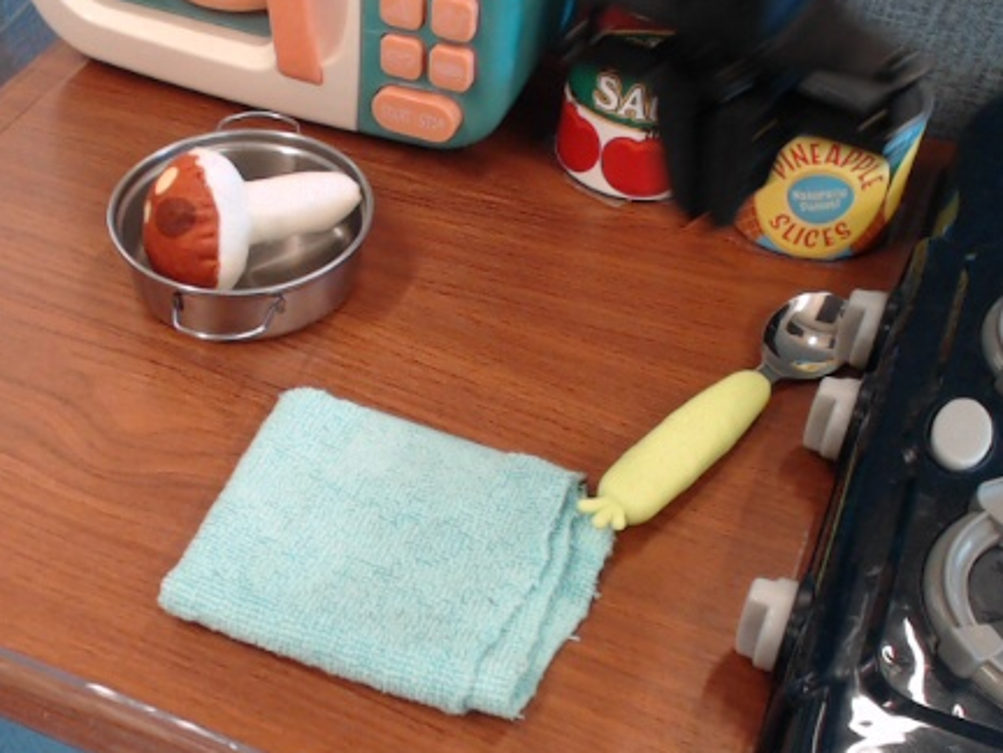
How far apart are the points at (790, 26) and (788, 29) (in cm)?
0.1
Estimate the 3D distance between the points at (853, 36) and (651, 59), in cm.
5.9
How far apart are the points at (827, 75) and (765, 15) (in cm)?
2.3
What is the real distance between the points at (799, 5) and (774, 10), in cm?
1.7
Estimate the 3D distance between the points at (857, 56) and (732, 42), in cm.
3.2
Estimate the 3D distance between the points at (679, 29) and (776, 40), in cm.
2.7
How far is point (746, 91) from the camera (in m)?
0.396
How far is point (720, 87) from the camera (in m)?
0.400
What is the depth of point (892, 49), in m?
0.369
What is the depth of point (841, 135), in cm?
38.5
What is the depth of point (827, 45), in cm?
37.5
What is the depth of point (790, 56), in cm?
37.4
